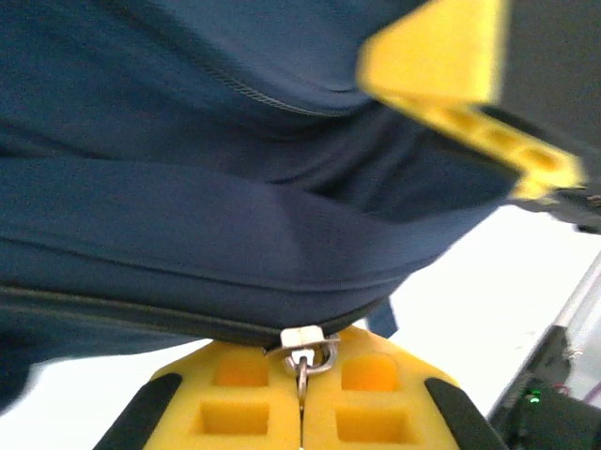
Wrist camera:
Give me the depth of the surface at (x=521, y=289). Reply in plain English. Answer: 33.7 cm or so.
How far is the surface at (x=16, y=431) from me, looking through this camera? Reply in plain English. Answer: Around 12.7 cm.
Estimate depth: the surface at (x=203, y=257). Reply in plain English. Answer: 7.7 cm from the camera.
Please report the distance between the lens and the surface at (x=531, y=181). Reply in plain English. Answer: 10.2 cm or so.
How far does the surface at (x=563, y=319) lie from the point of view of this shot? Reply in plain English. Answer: I'd say 40.1 cm.
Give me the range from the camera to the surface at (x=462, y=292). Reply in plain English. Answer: Its depth is about 27.9 cm.
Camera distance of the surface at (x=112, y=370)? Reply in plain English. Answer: 14.3 cm or so.
